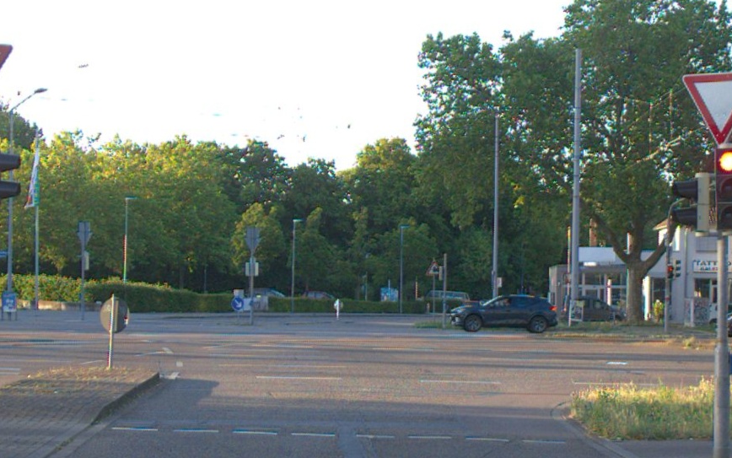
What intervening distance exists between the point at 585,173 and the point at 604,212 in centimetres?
1026

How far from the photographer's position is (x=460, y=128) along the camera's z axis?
66.3 metres

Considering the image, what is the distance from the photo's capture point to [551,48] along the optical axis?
74.3 meters

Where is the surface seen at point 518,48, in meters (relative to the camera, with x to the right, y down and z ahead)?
(7.51, -8.47, 67.79)

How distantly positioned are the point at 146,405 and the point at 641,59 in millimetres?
49893

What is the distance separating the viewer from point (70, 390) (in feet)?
62.4

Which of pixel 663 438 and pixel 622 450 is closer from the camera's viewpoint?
pixel 622 450

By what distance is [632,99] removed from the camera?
64.2 metres

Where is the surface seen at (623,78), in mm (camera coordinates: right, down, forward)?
(12073, -6739, 64269)

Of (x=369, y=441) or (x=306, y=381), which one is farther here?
(x=306, y=381)

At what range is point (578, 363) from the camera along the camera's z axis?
2988 centimetres

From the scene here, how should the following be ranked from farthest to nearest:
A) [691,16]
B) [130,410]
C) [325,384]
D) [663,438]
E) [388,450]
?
[691,16]
[325,384]
[130,410]
[663,438]
[388,450]

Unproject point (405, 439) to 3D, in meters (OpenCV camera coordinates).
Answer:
(0.45, 2.30, 15.56)

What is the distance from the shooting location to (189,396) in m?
20.4

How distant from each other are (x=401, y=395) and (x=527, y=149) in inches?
1702

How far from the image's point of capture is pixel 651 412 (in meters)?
18.0

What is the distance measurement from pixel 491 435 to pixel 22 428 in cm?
546

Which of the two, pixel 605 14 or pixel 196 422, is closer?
pixel 196 422

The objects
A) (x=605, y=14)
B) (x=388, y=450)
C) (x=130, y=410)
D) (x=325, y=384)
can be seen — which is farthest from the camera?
(x=605, y=14)

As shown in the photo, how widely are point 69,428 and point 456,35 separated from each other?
2179 inches

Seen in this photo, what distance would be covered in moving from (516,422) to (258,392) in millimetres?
5179

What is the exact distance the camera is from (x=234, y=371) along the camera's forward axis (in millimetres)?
26051

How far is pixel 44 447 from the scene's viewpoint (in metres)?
13.6
